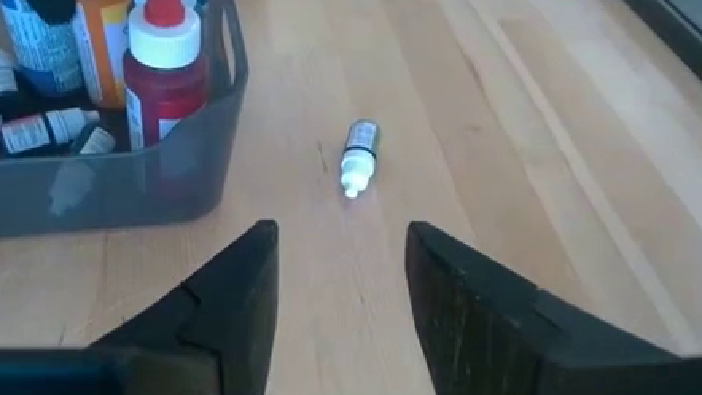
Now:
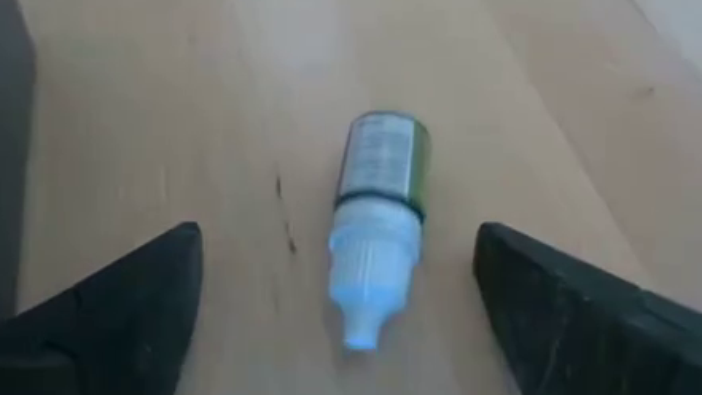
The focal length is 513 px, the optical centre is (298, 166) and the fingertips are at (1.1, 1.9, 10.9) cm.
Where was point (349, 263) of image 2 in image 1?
[348, 171]
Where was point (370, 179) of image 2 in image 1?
[358, 142]
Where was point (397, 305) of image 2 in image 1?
[363, 187]
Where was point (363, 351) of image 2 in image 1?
[352, 201]
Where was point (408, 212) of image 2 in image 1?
[370, 154]
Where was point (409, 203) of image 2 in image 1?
[371, 152]
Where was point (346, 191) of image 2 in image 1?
[349, 147]
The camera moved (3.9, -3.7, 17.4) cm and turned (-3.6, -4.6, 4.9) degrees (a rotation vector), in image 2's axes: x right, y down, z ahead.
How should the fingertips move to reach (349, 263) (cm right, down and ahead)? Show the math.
Match in image 1: (348, 171)
Lens distortion: small
Without the rotation = (348, 171) rotated by (3.6, 4.6, -4.9) degrees = (389, 133)
Parallax in y = 133 - 263 = -130 px
Pixels from centre = 133 - 166 = -33 px
Depth = (focal length * move down - pixels from centre * move ahead) / parallax = (513 * (-3.7) - (-33) * 17.4) / (-130) = (-1898.1 - (-574.2)) / (-130) = -1323.9 / (-130) = 10.2 cm
Right of the camera = (x - centre x) * depth / focal length = (349 - 298) * 10.2 / 513 = 1.0 cm
Down from the camera = (y - centre y) * depth / focal length = (263 - 166) * 10.2 / 513 = 1.9 cm
Offset = (right, down, depth) - fingertips = (1.0, 1.9, 10.2) - (1.1, 1.9, 10.9) = (-0.1, 0.0, -0.7) cm
Between the fingers? yes
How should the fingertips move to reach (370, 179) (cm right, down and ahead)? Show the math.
Match in image 1: (358, 142)
Lens distortion: small
Without the rotation = (358, 142) rotated by (3.6, 4.6, -4.9) degrees = (397, 102)
Parallax in y = 102 - 179 = -77 px
Pixels from centre = 102 - 166 = -64 px
Depth = (focal length * move down - pixels from centre * move ahead) / parallax = (513 * (-3.7) - (-64) * 17.4) / (-77) = (-1898.1 - (-1113.6)) / (-77) = -784.5 / (-77) = 10.2 cm
Right of the camera = (x - centre x) * depth / focal length = (370 - 298) * 10.2 / 513 = 1.4 cm
Down from the camera = (y - centre y) * depth / focal length = (179 - 166) * 10.2 / 513 = 0.3 cm
Offset = (right, down, depth) - fingertips = (1.4, 0.3, 10.2) - (1.1, 1.9, 10.9) = (0.3, -1.6, -0.7) cm
Between the fingers? maybe
